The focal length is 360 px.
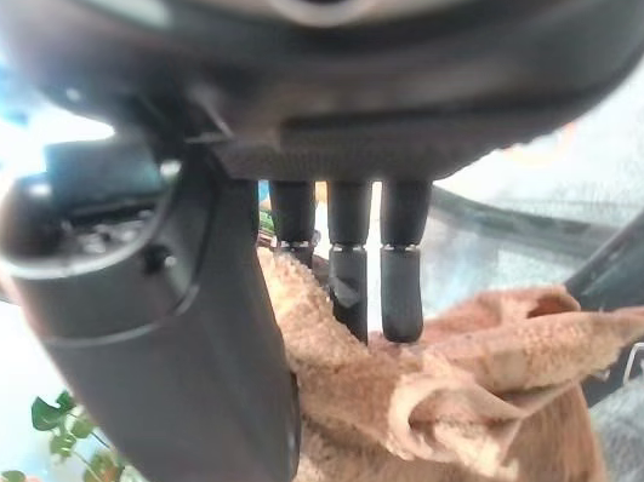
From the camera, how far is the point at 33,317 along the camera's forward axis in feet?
0.184

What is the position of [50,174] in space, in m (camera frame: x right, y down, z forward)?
(-0.040, -0.010, 0.055)

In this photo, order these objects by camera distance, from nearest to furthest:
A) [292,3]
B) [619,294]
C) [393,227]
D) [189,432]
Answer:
1. [292,3]
2. [189,432]
3. [393,227]
4. [619,294]

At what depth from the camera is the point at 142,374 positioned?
6.2 cm

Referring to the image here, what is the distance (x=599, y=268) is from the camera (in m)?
0.232

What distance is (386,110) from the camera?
5.6 centimetres

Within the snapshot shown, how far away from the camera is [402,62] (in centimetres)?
4.9

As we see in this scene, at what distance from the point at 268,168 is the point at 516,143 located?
0.044m

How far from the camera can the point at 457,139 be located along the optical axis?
0.204 feet

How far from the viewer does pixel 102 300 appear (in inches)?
2.12

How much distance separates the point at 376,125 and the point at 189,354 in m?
0.049

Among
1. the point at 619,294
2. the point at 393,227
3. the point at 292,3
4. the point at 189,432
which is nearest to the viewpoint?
the point at 292,3

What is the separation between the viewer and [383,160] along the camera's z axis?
2.77 inches

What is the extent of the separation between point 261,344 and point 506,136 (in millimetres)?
59

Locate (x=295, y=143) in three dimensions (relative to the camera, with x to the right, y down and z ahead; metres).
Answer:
(-0.004, -0.016, 0.062)

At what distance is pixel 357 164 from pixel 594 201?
26.37 inches

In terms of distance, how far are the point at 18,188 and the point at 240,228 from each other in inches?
1.33

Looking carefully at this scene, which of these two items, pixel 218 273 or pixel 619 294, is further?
pixel 619 294

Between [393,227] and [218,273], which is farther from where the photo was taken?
[393,227]

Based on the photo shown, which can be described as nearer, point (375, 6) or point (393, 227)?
point (375, 6)

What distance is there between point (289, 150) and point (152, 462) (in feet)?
0.225

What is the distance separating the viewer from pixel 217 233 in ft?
0.207

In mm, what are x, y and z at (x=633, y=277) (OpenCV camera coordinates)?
(178, 21, 212)
